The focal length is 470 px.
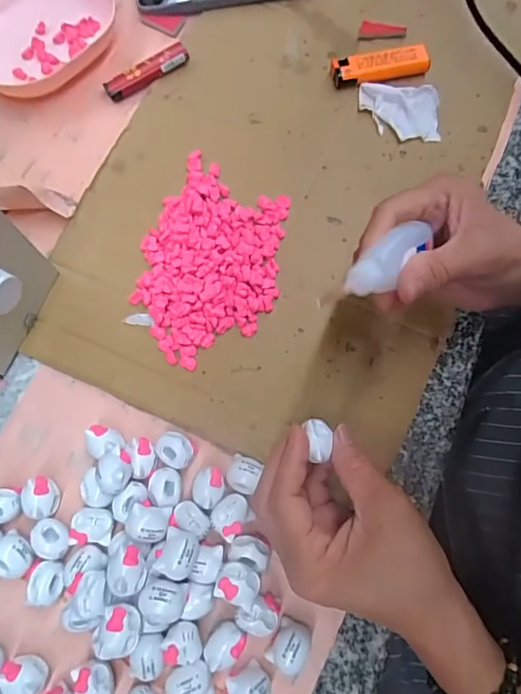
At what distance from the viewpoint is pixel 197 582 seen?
281 mm

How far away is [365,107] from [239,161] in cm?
11.6

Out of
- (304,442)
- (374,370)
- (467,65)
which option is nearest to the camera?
(304,442)

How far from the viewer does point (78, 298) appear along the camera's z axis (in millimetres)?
345

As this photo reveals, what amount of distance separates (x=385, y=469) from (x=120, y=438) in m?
0.177

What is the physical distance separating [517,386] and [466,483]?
0.078m

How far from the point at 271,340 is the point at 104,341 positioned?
0.388 feet

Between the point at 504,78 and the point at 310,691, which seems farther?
the point at 504,78

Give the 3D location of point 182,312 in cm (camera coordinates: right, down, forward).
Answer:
(-5.5, -2.4, 33.0)

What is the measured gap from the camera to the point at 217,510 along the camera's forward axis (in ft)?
0.958

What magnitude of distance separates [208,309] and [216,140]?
15.2 centimetres

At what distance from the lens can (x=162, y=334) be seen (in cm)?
33.1

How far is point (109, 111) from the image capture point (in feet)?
1.291

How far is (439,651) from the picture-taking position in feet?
0.806

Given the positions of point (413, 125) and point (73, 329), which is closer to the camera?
point (73, 329)

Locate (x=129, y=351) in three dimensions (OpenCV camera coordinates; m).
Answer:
(-0.092, 0.003, 0.331)

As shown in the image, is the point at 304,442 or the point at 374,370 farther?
the point at 374,370

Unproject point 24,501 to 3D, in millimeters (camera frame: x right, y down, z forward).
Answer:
(-147, 96, 292)

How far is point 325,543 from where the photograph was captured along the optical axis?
0.243 meters

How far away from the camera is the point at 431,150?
384mm

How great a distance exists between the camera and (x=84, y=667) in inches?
10.59

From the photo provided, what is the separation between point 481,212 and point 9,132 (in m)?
0.374

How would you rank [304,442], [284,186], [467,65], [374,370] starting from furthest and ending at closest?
[467,65]
[284,186]
[374,370]
[304,442]
